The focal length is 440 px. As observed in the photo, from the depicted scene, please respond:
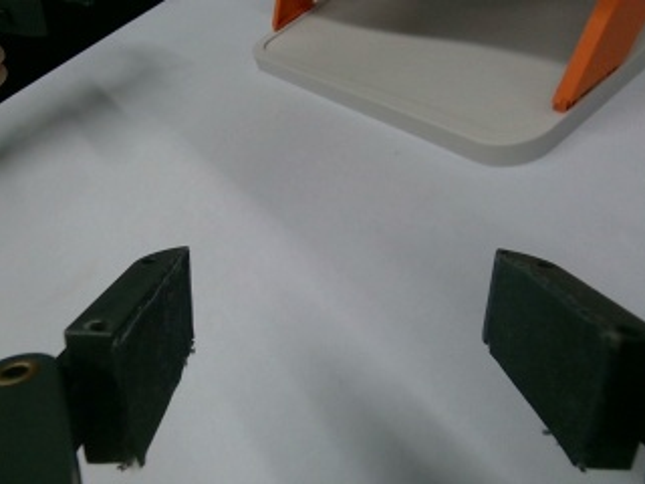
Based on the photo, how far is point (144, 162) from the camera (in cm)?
30.0

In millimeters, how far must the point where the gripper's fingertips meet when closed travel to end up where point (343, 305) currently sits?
64

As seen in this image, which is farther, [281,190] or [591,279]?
[281,190]

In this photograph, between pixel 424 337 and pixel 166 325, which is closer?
pixel 166 325

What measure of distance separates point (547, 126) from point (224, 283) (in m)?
0.154

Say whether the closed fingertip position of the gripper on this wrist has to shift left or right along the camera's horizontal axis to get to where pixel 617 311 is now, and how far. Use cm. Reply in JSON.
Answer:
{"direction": "right", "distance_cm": 4.5}

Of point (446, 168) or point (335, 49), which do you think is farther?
point (335, 49)

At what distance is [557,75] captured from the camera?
20.7cm

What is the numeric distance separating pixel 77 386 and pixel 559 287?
81mm

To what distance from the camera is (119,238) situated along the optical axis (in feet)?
0.821

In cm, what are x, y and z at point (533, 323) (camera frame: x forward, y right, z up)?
(8.4, 3.9, -1.5)

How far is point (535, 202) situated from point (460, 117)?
0.056 metres

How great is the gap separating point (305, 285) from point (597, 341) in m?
0.128

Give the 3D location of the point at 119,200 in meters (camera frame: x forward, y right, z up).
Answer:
(0.277, -0.132, 0.027)

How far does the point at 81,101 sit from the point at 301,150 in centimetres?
29.3

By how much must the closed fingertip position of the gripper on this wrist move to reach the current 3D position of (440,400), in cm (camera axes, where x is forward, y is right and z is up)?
(2.7, 3.5, -4.3)

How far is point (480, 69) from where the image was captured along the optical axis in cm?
22.8

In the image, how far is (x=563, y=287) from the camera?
8.0 centimetres

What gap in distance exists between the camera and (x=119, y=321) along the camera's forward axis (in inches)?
2.58

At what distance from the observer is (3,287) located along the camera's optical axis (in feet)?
0.850

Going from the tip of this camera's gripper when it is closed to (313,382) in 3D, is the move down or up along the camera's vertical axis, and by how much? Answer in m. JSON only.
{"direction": "down", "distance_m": 0.044}

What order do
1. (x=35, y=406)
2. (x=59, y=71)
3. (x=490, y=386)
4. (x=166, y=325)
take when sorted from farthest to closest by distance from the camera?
(x=59, y=71), (x=490, y=386), (x=166, y=325), (x=35, y=406)

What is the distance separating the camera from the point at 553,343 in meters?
0.079

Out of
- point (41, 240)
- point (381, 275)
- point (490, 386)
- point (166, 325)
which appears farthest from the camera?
point (41, 240)

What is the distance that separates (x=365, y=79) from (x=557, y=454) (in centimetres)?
21.0

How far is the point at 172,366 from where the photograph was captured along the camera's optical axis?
8.4 centimetres

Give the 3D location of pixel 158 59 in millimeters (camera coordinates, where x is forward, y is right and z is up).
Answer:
(424, -163, 181)
